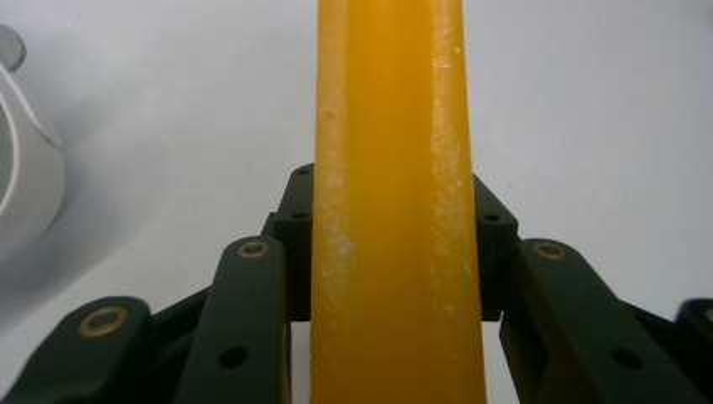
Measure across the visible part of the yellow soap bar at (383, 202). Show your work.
True span ≈ 3.3 cm
Opposite edges: (315, 202), (473, 202)
Apparent span = 473 − 315 = 158 px
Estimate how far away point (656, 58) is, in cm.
23.7
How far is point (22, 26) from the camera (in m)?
0.18
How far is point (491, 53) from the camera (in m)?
0.22
